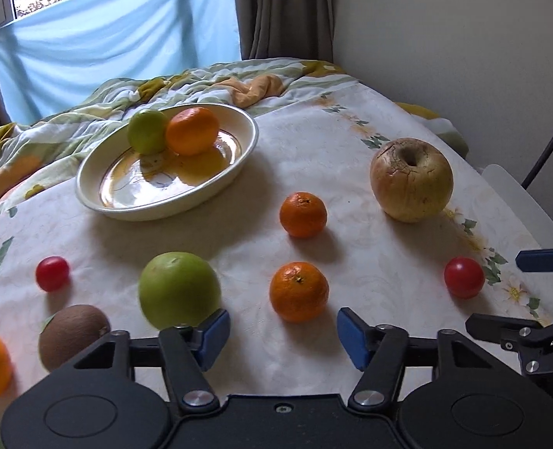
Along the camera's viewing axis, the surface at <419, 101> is 836 mm out.
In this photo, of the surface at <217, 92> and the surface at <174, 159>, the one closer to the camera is the surface at <174, 159>.
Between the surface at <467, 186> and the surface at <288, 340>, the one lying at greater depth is the surface at <467, 186>.
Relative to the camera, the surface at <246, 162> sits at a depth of 289 mm.
